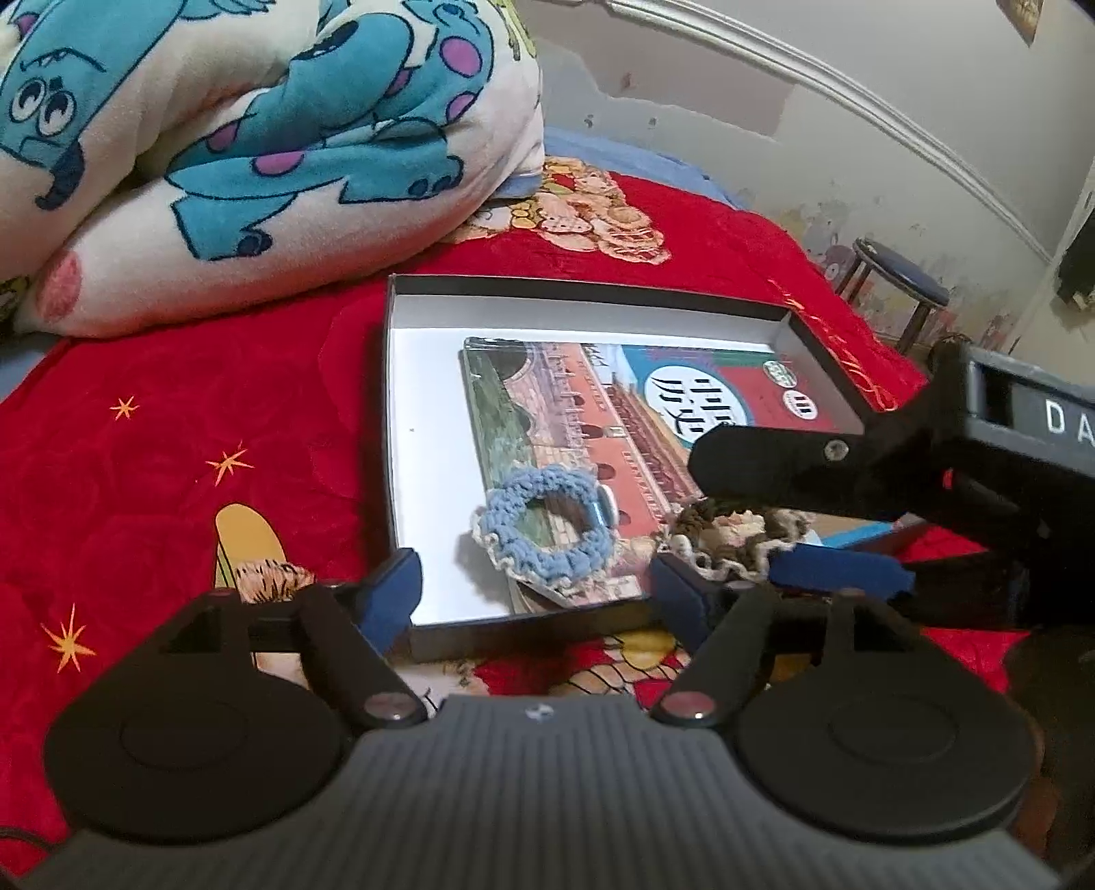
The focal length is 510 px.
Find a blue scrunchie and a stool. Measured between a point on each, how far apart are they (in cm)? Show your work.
Blue scrunchie: at (534, 563), depth ≈ 19.9 cm
Stool: at (903, 273), depth ≈ 94.5 cm
Gap in the image plane ≈ 96.7 cm
Depth gap = 94.5 - 19.9 = 74.6 cm
Distance = sqrt(gap in the image plane^2 + depth gap^2) = sqrt(96.7^2 + 74.6^2) = 122.1 cm
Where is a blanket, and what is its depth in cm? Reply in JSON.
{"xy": [196, 159], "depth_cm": 25.4}
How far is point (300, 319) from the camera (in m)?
0.306
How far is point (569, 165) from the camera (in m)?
0.616
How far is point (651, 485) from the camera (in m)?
0.265
